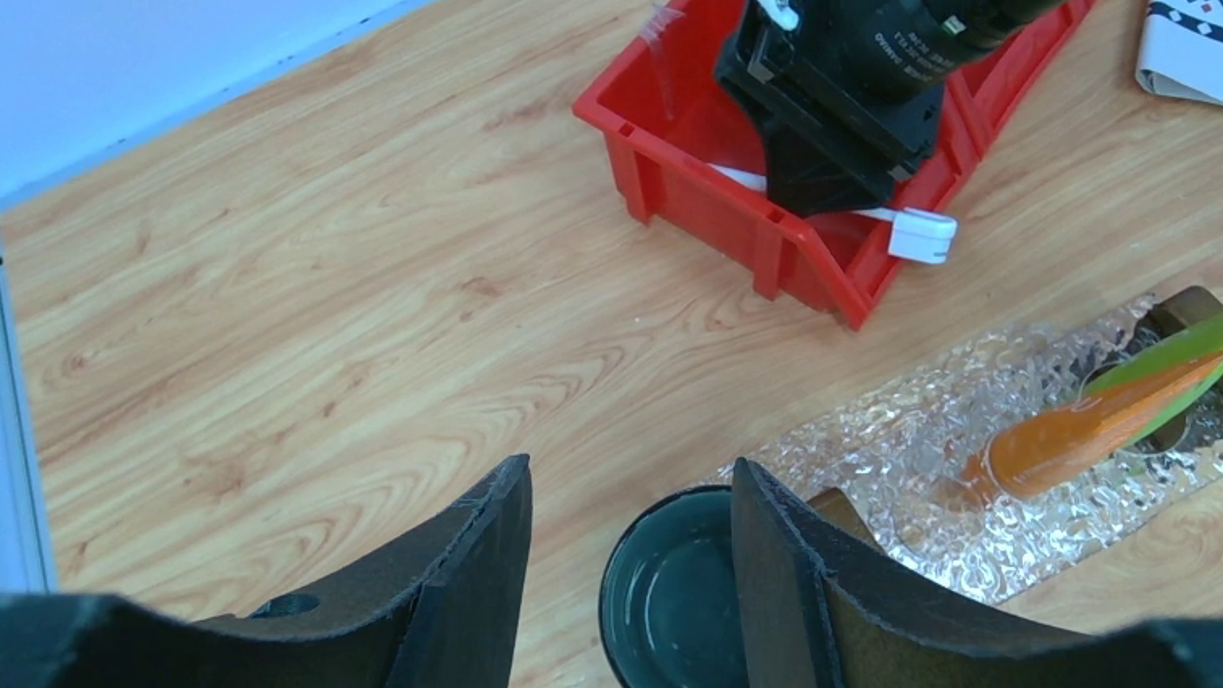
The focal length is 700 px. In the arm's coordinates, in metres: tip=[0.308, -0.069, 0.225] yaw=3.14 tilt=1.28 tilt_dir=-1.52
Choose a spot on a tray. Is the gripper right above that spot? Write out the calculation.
Tray: pixel (941, 464)
Going straight down, the gripper lands at: (700, 584)
Gap right in the image ≈ 0.121 m
Gap up in the image ≈ 0.058 m
Image right, in the arm's axes = (cos(yaw), sin(yaw)) = (cos(3.14), sin(3.14)) = (-1.000, 0.002)
Image up, in the arm's axes = (-sin(yaw), cos(yaw)) = (-0.002, -1.000)
Move = gap right × image right + gap up × image up = 0.121 × (-1.000, 0.002) + 0.058 × (-0.002, -1.000) = (-0.121, -0.058) m
Target = tip + move = (0.308, -0.069) + (-0.121, -0.058) = (0.187, -0.127) m
Distance to move = √((-0.121)² + (-0.058)²) = 0.134 m
Lined up (within 0.02 m)? 0.134 ≥ 0.02, so no
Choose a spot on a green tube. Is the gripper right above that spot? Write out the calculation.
Green tube: pixel (1215, 343)
Going straight down, the gripper lands at: (700, 584)
Gap right in the image ≈ 0.161 m
Gap up in the image ≈ 0.049 m
Image right, in the arm's axes = (cos(yaw), sin(yaw)) = (cos(3.14), sin(3.14)) = (-1.000, 0.002)
Image up, in the arm's axes = (-sin(yaw), cos(yaw)) = (-0.002, -1.000)
Move = gap right × image right + gap up × image up = 0.161 × (-1.000, 0.002) + 0.049 × (-0.002, -1.000) = (-0.161, -0.049) m
Target = tip + move = (0.308, -0.069) + (-0.161, -0.049) = (0.147, -0.118) m
Distance to move = √((-0.161)² + (-0.049)²) = 0.168 m
Lined up (within 0.02 m)? 0.168 ≥ 0.02, so no
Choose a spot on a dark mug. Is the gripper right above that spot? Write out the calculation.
Dark mug: pixel (685, 617)
Going straight down, the gripper lands at: (700, 584)
Gap right in the image ≈ -0.007 m
Gap up in the image ≈ -0.015 m
Image right, in the arm's axes = (cos(yaw), sin(yaw)) = (cos(3.14), sin(3.14)) = (-1.000, 0.002)
Image up, in the arm's axes = (-sin(yaw), cos(yaw)) = (-0.002, -1.000)
Move = gap right × image right + gap up × image up = -0.007 × (-1.000, 0.002) + (-0.015) × (-0.002, -1.000) = (0.007, 0.015) m
Target = tip + move = (0.308, -0.069) + (0.007, 0.015) = (0.315, -0.054) m
Distance to move = √(0.007² + 0.015²) = 0.017 m
Lined up (within 0.02 m)? 0.017 < 0.02, so yes
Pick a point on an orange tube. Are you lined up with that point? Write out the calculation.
Orange tube: pixel (1070, 448)
Going straight down, the gripper lands at: (700, 584)
Gap right in the image ≈ 0.129 m
Gap up in the image ≈ 0.028 m
Image right, in the arm's axes = (cos(yaw), sin(yaw)) = (cos(3.14), sin(3.14)) = (-1.000, 0.002)
Image up, in the arm's axes = (-sin(yaw), cos(yaw)) = (-0.002, -1.000)
Move = gap right × image right + gap up × image up = 0.129 × (-1.000, 0.002) + 0.028 × (-0.002, -1.000) = (-0.129, -0.028) m
Target = tip + move = (0.308, -0.069) + (-0.129, -0.028) = (0.179, -0.097) m
Distance to move = √((-0.129)² + (-0.028)²) = 0.132 m
Lined up (within 0.02 m)? 0.132 ≥ 0.02, so no
